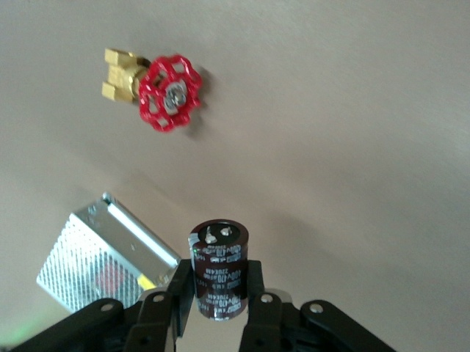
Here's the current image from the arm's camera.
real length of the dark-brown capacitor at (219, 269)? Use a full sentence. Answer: Measured along its longest side, the dark-brown capacitor at (219, 269) is about 5cm.
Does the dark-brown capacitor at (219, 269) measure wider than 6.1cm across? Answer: No.
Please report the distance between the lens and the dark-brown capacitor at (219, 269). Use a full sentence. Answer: The estimated depth of the dark-brown capacitor at (219, 269) from the camera is 14cm.
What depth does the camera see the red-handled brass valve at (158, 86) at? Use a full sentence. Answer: The camera is separated from the red-handled brass valve at (158, 86) by 18cm.
